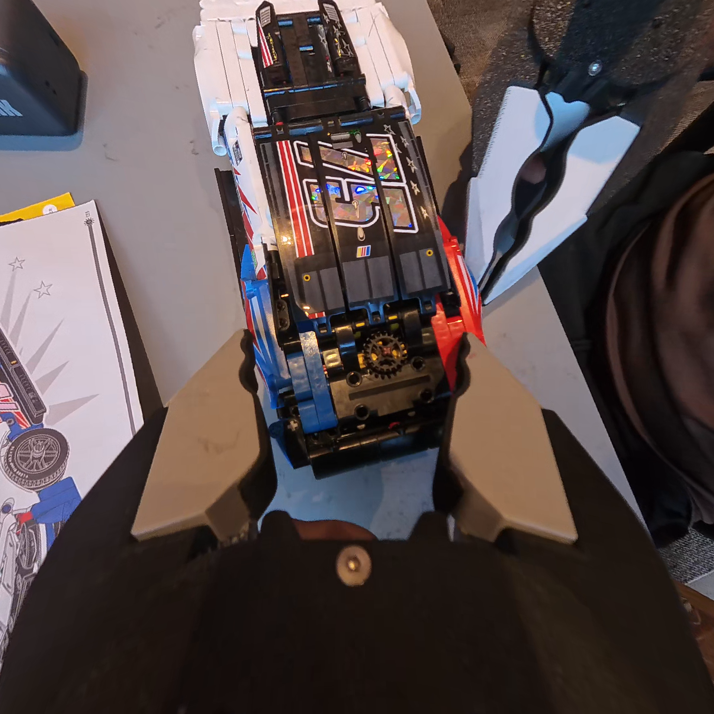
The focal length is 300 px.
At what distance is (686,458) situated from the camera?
26.9 cm

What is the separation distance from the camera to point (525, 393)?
9.2 cm

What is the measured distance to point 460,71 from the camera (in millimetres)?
1012

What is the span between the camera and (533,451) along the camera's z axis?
0.243 ft

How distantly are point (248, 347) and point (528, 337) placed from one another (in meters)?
0.186

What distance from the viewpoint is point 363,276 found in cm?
13.5

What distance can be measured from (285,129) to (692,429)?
376 mm

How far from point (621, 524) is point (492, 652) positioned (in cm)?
3.9

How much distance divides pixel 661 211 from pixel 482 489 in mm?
392

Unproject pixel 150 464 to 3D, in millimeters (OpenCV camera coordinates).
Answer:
(-49, 25, 70)

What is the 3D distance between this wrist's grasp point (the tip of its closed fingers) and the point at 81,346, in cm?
16.2

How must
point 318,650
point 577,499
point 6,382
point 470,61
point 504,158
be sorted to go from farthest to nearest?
1. point 470,61
2. point 6,382
3. point 504,158
4. point 577,499
5. point 318,650

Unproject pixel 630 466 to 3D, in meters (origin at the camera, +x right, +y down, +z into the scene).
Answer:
(0.273, 0.110, 0.299)

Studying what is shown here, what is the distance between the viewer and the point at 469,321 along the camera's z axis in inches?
5.97

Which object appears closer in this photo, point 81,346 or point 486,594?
point 486,594

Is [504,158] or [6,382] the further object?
[6,382]

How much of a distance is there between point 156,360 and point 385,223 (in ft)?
0.535

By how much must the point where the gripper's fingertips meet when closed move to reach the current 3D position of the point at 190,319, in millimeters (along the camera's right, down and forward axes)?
(-108, -9, 42)

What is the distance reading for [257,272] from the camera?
6.08 inches

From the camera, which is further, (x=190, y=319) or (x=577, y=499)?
(x=190, y=319)

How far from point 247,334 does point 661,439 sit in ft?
1.218

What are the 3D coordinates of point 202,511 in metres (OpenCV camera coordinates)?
(-0.031, 0.032, 0.061)

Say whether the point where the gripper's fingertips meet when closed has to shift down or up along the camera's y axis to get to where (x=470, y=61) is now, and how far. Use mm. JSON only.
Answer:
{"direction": "up", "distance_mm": 1019}

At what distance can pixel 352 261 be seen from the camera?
0.438 ft

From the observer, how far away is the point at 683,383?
248mm

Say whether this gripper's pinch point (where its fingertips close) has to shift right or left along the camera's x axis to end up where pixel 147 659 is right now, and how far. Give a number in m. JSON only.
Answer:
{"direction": "left", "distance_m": 0.028}

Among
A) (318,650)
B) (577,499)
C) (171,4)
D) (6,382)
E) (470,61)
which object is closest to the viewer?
(318,650)
